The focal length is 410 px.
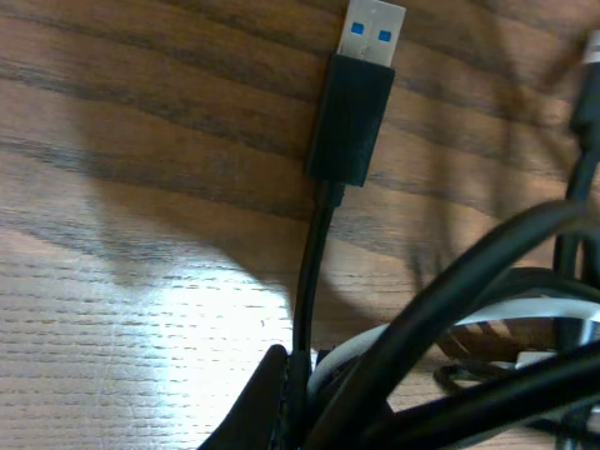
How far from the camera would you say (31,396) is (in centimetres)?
11.1

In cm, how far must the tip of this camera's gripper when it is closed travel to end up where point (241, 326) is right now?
2.7

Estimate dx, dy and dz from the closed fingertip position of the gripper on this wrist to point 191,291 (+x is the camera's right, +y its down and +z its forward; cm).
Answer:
(-3.0, -1.6, 1.3)

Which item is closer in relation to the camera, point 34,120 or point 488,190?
point 34,120

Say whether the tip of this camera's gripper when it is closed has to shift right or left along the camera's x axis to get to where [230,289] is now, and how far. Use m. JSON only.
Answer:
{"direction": "left", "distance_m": 0.021}

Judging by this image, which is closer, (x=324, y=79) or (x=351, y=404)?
(x=351, y=404)

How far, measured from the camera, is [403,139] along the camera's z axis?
0.338ft

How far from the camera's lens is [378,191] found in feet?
0.35

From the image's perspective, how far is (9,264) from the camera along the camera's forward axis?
3.81 inches

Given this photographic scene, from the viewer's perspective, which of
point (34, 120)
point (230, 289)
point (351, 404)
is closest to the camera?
point (351, 404)

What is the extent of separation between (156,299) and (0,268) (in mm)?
36

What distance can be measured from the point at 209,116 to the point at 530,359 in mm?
127

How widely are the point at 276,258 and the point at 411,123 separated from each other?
4.9 centimetres

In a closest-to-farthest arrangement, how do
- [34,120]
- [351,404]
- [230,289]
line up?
[351,404]
[34,120]
[230,289]

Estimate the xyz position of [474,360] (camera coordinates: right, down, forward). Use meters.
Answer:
(0.059, 0.046, 0.134)

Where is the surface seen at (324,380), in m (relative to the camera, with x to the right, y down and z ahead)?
(0.005, 0.034, 0.087)

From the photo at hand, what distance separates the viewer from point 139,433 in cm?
12.3

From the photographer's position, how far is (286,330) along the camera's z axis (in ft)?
0.39

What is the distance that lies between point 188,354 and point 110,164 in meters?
0.06

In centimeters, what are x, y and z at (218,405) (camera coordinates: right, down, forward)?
(-2.5, 5.5, 12.4)

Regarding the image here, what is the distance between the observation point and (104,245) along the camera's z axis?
99mm

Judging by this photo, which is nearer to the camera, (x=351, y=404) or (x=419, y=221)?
(x=351, y=404)

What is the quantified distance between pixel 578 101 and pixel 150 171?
11.1 cm

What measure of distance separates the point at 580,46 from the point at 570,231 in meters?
0.05

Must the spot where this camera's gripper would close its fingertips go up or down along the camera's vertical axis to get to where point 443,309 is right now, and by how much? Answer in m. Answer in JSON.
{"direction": "up", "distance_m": 0.020}

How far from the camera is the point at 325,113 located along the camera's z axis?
9.2 centimetres

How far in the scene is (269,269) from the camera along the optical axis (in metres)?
0.11
